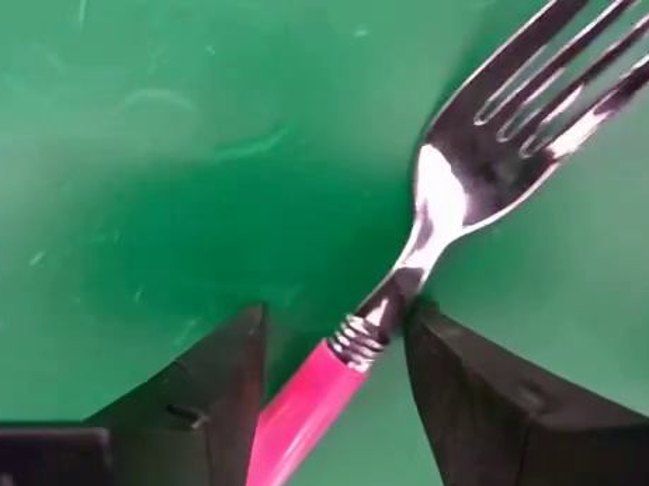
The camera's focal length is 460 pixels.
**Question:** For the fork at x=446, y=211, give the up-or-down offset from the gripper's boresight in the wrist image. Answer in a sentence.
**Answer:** The gripper-frame vertical offset from the gripper line to the fork at x=446, y=211 comes out to 29 mm up.

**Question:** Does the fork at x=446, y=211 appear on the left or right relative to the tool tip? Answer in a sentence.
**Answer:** In this image, the fork at x=446, y=211 sits on the gripper's right.

